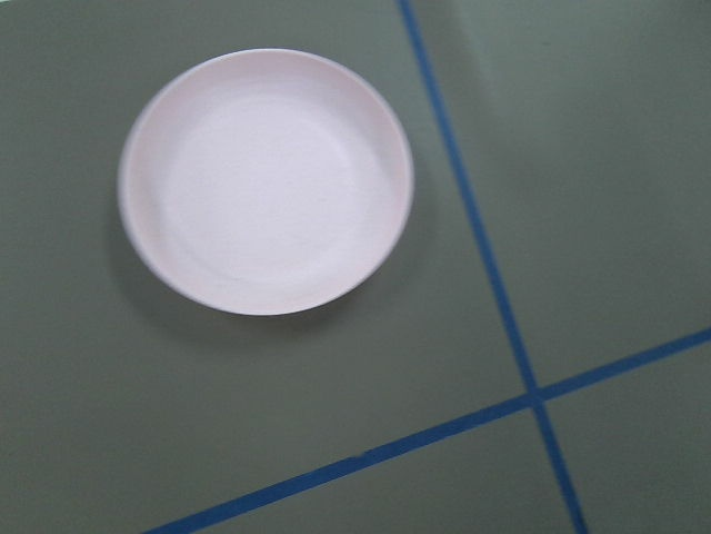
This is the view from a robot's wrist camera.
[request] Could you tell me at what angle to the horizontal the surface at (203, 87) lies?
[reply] 23 degrees
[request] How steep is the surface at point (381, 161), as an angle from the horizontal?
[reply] 25 degrees
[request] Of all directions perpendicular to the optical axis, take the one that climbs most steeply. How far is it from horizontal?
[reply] 16 degrees
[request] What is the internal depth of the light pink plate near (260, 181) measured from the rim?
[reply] 0.7 in
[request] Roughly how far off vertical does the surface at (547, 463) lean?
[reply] 90 degrees
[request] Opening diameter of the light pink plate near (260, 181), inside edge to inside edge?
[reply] 7.5 in
